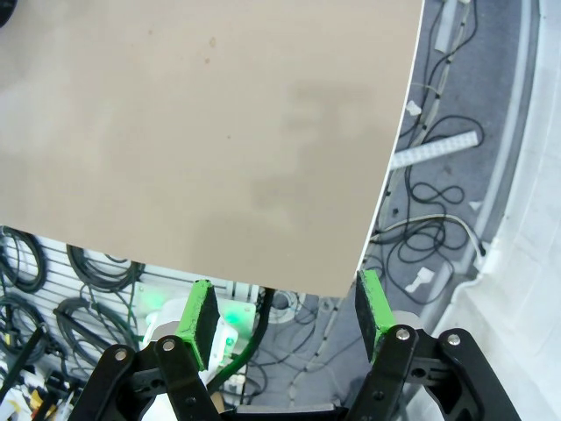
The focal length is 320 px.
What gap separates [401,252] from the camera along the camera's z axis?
1.248 metres

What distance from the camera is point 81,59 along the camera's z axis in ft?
0.999

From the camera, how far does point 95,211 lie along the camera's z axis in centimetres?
37.5

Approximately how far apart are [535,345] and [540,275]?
0.274 m

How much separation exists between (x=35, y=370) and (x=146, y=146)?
869 mm

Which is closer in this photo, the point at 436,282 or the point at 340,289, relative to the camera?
the point at 340,289

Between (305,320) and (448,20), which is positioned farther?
(305,320)

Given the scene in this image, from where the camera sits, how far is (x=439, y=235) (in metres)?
1.226

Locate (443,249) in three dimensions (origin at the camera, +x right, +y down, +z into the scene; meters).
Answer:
(0.701, 0.141, 1.248)

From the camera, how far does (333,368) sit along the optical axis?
4.850ft

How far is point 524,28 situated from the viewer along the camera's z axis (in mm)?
899

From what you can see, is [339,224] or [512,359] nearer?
[339,224]

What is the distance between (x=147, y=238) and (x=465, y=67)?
1224 mm

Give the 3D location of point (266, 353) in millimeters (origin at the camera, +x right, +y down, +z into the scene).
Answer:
(-68, 658, 1429)

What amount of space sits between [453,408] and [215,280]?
53.8cm

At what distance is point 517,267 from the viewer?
3.517 feet

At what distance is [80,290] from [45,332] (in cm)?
21.3

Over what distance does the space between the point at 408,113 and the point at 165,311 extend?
1014mm

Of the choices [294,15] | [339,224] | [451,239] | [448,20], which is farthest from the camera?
[451,239]

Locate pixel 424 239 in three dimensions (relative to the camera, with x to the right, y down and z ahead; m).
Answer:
(0.598, 0.092, 1.230)

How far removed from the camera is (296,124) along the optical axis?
34.4 cm

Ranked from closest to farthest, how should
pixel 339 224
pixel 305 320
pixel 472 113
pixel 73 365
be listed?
pixel 339 224 → pixel 73 365 → pixel 472 113 → pixel 305 320

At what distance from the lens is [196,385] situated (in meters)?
0.080
